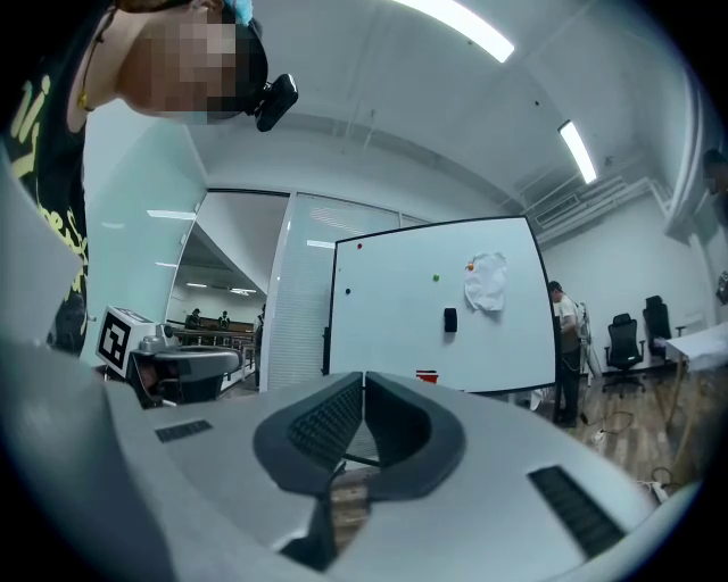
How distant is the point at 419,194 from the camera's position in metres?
2.099

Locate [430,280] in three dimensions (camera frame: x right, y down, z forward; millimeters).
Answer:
(329, -50, 836)

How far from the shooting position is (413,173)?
7.085 ft

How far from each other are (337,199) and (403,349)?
1495 millimetres

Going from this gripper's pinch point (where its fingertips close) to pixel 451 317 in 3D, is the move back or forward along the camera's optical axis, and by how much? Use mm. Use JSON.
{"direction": "forward", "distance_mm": 634}

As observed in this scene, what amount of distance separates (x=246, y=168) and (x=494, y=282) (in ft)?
7.491

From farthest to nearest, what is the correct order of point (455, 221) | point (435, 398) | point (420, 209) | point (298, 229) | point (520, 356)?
1. point (420, 209)
2. point (298, 229)
3. point (455, 221)
4. point (520, 356)
5. point (435, 398)

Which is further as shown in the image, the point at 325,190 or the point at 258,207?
the point at 258,207

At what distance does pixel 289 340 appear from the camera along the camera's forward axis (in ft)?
3.644

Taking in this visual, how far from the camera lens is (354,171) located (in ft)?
5.796

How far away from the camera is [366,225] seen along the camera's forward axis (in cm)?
162.6

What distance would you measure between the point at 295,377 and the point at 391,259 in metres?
0.998

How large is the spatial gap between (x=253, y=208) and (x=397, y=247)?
186.4cm

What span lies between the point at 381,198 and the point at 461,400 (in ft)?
6.833

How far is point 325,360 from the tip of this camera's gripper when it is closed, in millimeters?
904

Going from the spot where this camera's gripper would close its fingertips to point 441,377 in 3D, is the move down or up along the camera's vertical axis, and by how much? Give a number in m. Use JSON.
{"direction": "down", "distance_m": 0.348}

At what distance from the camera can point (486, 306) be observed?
2.259 feet

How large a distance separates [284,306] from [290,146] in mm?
1857

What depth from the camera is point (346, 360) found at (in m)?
0.884

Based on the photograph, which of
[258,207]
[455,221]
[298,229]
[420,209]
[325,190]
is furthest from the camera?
[420,209]

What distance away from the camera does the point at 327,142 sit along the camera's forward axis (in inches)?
68.52

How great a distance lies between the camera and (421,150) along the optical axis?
188.7cm

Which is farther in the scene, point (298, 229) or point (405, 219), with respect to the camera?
point (405, 219)

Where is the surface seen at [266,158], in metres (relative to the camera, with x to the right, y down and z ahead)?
(-1.055, -1.410, 1.425)

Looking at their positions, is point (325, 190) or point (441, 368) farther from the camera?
point (325, 190)

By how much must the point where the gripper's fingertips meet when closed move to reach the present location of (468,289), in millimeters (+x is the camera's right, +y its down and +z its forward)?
(498, -57, 646)

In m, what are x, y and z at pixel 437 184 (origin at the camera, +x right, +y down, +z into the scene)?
(1.112, -1.632, 2.304)
